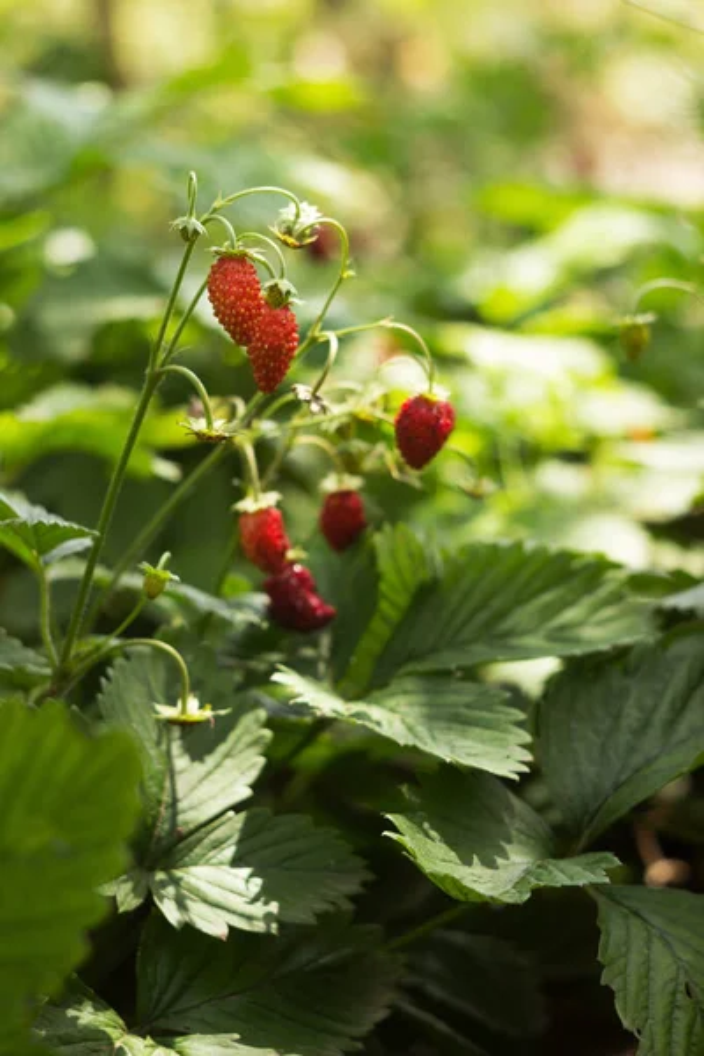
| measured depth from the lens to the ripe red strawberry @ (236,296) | 10.9 inches |
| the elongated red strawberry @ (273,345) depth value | 11.1 inches |
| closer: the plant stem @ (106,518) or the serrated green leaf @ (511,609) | The plant stem |
